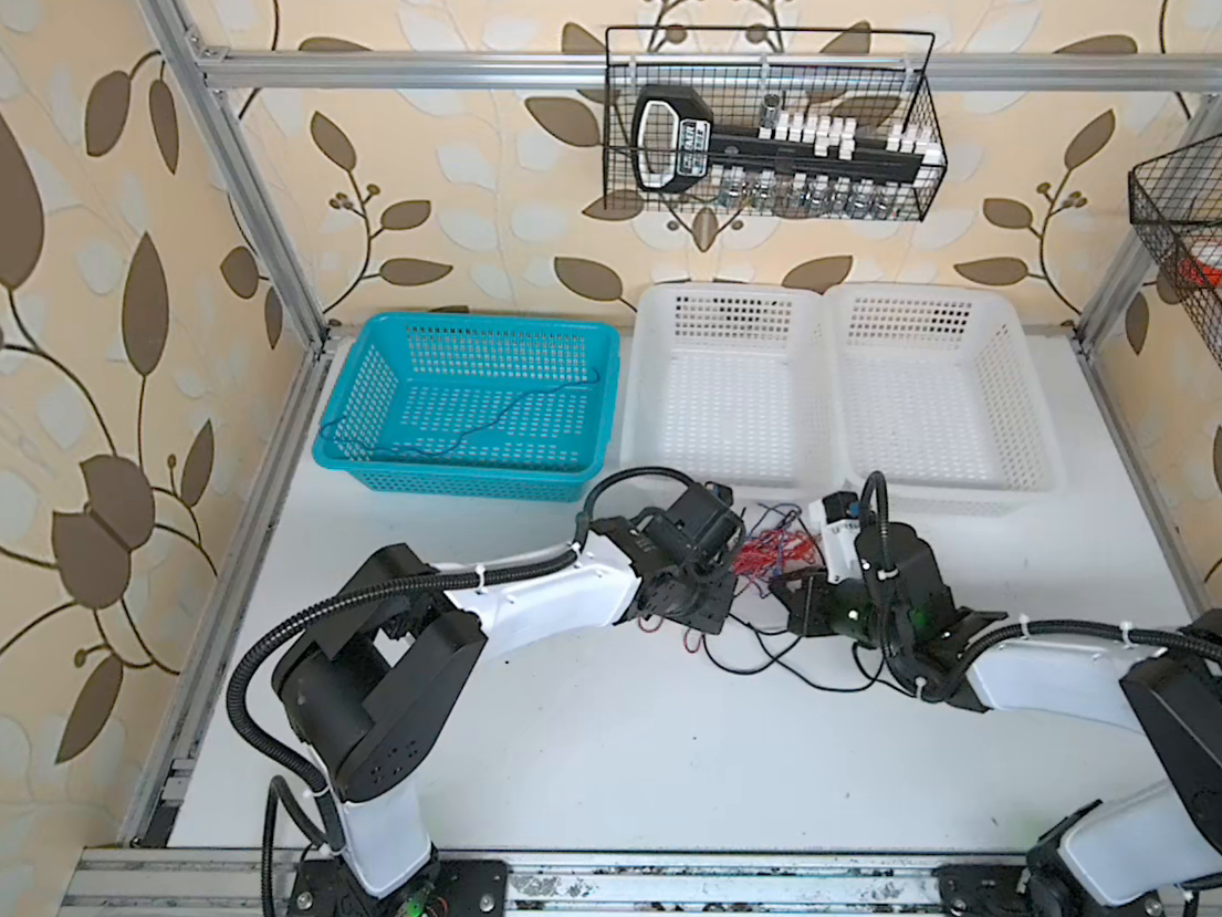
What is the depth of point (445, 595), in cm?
50.4
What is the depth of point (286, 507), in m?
1.050
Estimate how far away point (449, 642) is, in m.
0.470
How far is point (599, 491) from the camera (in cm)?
83.6
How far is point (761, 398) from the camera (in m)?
1.144
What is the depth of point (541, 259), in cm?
116.6
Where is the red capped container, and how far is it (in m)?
(1205, 264), 0.816 m
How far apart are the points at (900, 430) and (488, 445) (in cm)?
55.9
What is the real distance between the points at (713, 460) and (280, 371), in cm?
65.3
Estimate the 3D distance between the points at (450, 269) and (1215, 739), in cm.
101.8
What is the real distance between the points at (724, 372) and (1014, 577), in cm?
46.3
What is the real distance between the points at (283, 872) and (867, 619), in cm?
61.0
